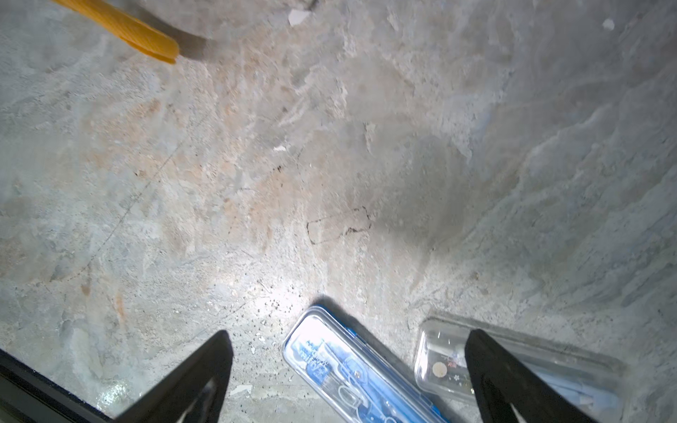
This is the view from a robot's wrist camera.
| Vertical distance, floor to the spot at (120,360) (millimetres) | 0 |
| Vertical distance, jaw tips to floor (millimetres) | 110 |
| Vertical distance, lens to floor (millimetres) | 206 |
